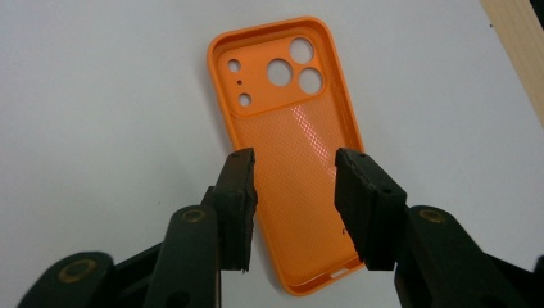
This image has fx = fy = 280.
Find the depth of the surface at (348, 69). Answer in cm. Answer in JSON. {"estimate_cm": 18.2}
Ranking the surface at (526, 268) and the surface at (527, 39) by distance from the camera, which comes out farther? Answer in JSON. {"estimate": "surface at (527, 39)"}
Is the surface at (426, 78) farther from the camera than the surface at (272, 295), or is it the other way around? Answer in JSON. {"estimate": "surface at (426, 78)"}
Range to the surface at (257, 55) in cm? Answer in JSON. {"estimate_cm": 16.4}
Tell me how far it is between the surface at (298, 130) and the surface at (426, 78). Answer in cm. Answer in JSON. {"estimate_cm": 10.7}
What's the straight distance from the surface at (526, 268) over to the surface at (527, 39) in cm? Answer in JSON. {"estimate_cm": 20.6}
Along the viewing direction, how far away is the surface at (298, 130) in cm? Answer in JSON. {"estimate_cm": 17.0}
